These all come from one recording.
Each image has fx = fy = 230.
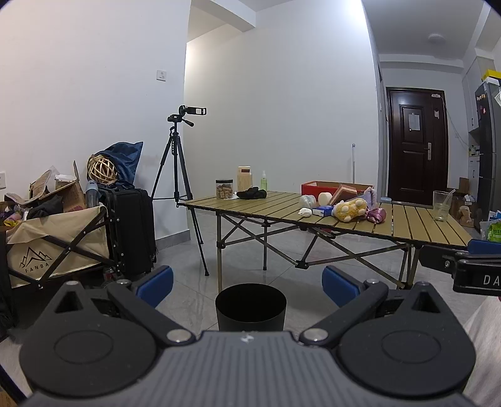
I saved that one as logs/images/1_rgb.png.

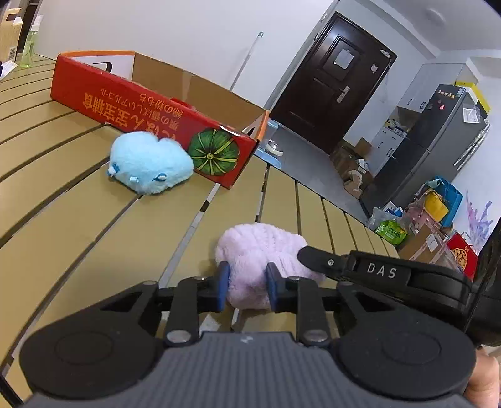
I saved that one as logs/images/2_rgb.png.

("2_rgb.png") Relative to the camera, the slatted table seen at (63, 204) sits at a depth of 0.14 m.
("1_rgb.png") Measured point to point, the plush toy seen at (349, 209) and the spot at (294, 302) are 0.63 m apart.
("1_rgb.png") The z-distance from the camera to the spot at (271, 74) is 2.35 m.
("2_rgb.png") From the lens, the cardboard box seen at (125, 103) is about 0.23 m away.
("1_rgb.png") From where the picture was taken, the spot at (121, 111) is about 1.35 m away.
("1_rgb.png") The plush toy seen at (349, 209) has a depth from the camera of 0.68 m.
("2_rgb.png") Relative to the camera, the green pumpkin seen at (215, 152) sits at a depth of 0.25 m.
